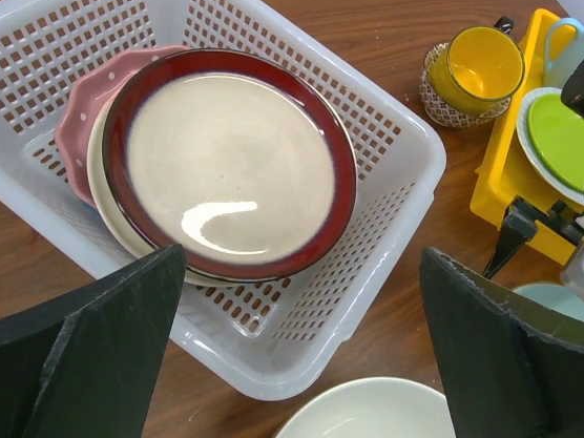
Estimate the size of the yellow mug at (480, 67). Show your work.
Actual span ≈ 9.8 cm
Edge pixels: (446, 102), (510, 38)
Apparent span = √((510 − 446)² + (102 − 38)²) = 91 px
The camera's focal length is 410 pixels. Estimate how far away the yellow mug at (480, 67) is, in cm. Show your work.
Depth = focal length × actual span ÷ apparent span = 410 × 9.8 ÷ 91 = 44.2 cm
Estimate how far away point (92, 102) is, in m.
0.354
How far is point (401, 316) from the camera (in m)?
0.391
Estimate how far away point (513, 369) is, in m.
0.078
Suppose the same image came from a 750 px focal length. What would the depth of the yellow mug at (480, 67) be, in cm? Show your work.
Depth = focal length × actual span ÷ apparent span = 750 × 9.8 ÷ 91 = 80.8 cm
